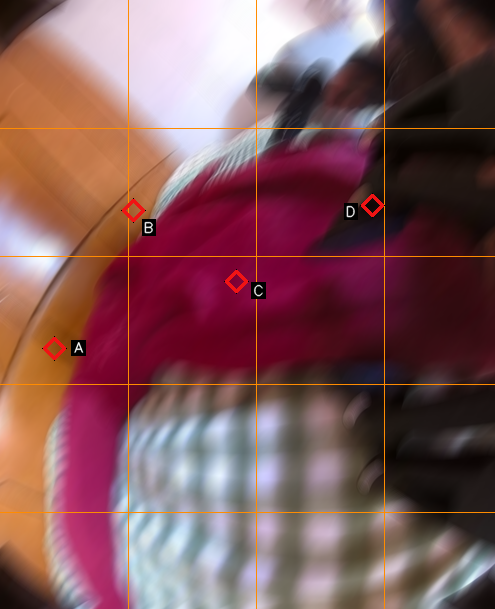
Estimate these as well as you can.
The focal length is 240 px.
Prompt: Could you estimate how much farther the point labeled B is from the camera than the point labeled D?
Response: About 26.4 in further away.

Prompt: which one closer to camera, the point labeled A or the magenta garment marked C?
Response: The magenta garment marked C, I think.

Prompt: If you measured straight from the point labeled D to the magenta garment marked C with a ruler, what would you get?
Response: Looks like 4.6 in.

